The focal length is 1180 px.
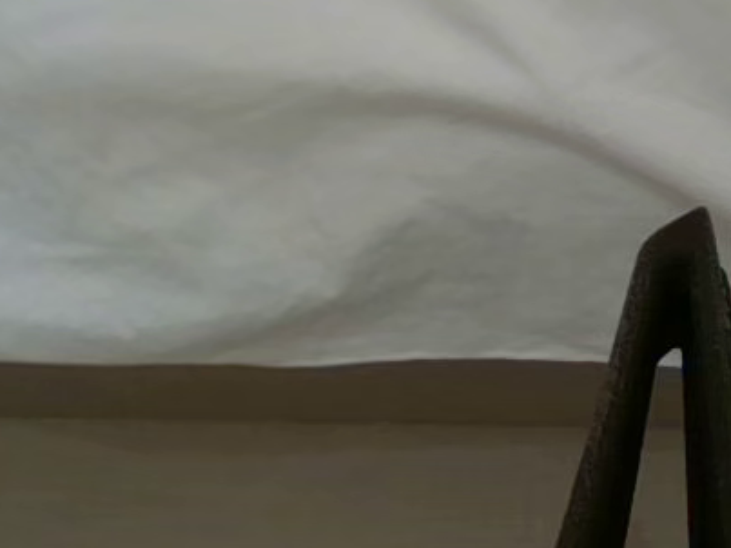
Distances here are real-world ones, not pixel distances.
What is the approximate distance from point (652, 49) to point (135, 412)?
657 mm

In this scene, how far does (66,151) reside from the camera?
42.5 cm

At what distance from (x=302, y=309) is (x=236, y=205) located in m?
0.044

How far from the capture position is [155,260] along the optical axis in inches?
17.17

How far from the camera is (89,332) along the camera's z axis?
45.0cm

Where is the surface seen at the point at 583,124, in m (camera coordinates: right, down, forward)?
(0.066, -0.045, 0.355)

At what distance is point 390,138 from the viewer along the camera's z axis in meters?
0.384

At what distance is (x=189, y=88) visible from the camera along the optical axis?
396mm

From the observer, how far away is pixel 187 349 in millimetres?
442

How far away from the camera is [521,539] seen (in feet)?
2.640

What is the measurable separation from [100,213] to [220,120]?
0.202 feet

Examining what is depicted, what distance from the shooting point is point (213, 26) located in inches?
15.28

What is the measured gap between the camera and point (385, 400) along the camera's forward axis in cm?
88.2

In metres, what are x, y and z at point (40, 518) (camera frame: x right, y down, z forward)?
(-0.221, 0.173, 0.904)

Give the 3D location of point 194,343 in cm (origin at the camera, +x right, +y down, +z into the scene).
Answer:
(-5.7, 2.5, 44.2)

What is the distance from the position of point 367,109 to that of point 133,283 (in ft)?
0.377
